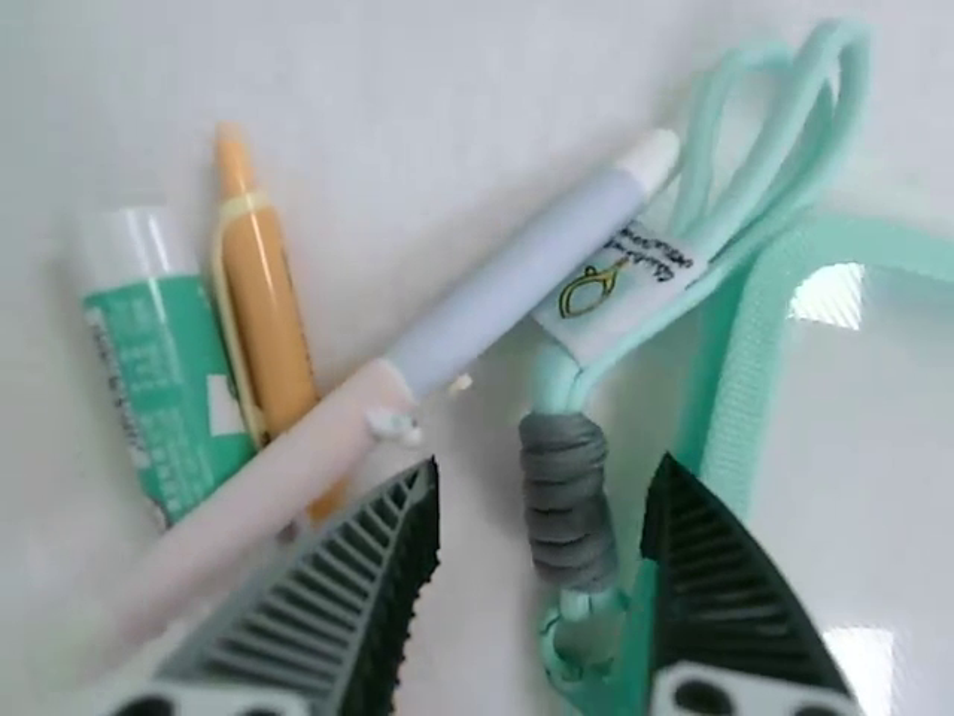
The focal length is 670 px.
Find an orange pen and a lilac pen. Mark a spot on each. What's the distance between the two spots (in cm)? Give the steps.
Orange pen: at (266, 315), depth: about 12.4 cm
Lilac pen: at (509, 293), depth: about 12.4 cm
Offset in the image plane: about 4.5 cm
Depth offset = 12.4 - 12.4 = 0.0 cm
Total distance = sqrt(offset in the image plane^2 + depth offset^2) = sqrt(4.5^2 + 0.0^2) = 4.5 cm
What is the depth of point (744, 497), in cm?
12.4
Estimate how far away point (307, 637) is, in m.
0.09
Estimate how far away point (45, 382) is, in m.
0.13
